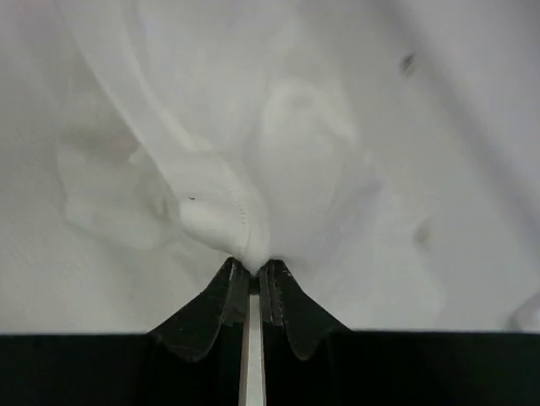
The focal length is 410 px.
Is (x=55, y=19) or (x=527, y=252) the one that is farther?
(x=527, y=252)

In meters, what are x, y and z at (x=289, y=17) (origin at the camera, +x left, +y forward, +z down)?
(-0.015, 0.317, -0.143)

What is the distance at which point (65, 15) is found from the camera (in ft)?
0.898

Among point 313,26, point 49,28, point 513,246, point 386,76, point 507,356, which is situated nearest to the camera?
point 507,356

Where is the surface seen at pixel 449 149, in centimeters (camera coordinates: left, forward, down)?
(-15.9, 36.7, -4.8)

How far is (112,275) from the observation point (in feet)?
0.935

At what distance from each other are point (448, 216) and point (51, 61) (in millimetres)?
340

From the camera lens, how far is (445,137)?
36.7 centimetres

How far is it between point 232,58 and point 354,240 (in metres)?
0.157

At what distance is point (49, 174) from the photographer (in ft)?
0.908

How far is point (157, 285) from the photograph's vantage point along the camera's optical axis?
0.961 feet

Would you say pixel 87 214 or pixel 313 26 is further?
pixel 313 26

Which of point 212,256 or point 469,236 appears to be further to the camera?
point 469,236

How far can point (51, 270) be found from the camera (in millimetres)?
274

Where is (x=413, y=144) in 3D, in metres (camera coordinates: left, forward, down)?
(-0.123, 0.357, -0.050)

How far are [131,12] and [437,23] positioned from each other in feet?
0.873

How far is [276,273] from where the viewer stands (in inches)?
4.80

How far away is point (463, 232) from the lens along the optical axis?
1.206 ft

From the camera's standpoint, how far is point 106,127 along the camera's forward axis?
28.6cm

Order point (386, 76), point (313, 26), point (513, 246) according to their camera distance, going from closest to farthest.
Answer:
point (313, 26) → point (386, 76) → point (513, 246)

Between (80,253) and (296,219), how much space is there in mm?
153

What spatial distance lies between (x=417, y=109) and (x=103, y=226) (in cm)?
27.6

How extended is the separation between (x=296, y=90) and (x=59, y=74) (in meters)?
0.170
